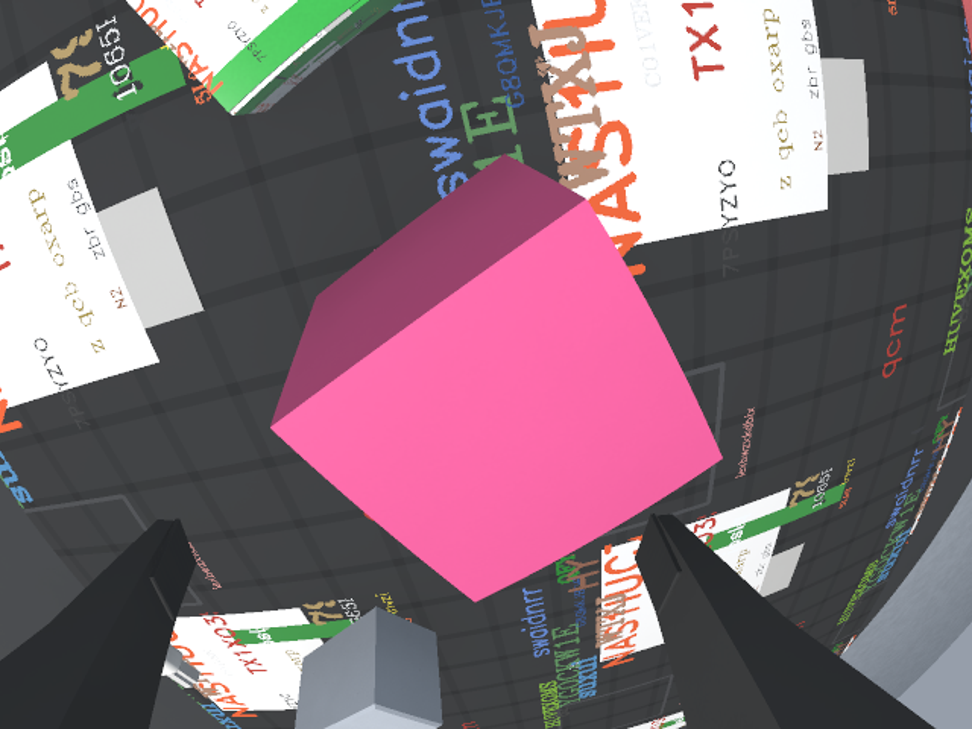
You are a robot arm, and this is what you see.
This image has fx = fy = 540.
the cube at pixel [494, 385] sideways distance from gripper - 1.2 cm to the right
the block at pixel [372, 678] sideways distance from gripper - 1.5 cm to the left
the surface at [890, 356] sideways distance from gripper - 19.3 cm to the right
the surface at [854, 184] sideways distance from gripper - 14.2 cm to the right
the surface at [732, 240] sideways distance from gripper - 9.4 cm to the right
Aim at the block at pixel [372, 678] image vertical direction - Down
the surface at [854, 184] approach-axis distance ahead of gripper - 6.6 cm
